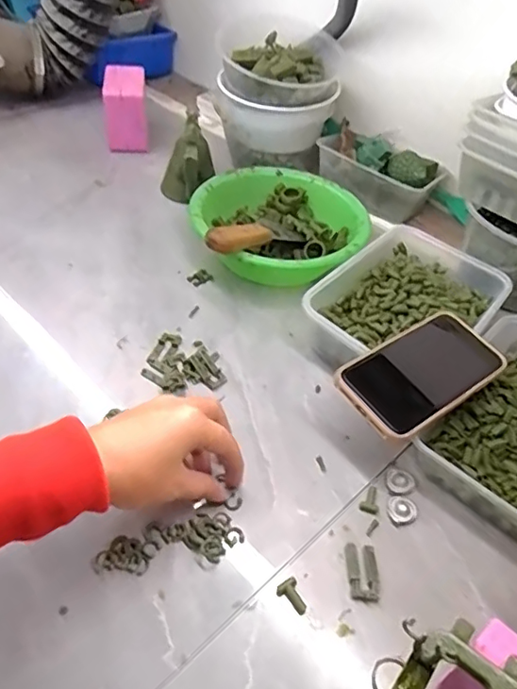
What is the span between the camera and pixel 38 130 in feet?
2.911

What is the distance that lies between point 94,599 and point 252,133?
0.601m

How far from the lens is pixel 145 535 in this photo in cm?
40.8

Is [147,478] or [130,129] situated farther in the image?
[130,129]

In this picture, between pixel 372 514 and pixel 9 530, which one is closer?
pixel 9 530

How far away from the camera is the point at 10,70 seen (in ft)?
2.749

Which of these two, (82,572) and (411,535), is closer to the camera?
(82,572)

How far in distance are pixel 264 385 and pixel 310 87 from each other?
1.400 feet

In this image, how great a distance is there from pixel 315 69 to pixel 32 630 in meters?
0.716

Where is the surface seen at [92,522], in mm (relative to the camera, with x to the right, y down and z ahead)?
(-122, 131, 406)

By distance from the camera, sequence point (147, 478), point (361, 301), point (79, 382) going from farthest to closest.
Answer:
point (361, 301) → point (79, 382) → point (147, 478)

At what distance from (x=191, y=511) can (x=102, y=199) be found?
47.1cm

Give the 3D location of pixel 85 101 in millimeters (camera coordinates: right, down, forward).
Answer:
(-297, -416, 944)

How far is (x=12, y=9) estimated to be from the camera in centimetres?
104.1

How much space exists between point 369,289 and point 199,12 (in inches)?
28.34

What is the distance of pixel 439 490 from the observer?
0.461 metres

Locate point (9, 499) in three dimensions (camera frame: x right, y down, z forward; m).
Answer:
(-0.134, 0.083, 0.296)

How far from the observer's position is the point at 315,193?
698mm

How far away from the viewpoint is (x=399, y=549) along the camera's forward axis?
1.382ft

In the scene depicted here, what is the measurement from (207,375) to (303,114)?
1.364ft

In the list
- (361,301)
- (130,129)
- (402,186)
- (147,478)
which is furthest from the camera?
(130,129)

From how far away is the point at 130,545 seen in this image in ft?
1.320

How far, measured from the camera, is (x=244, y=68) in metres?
0.713
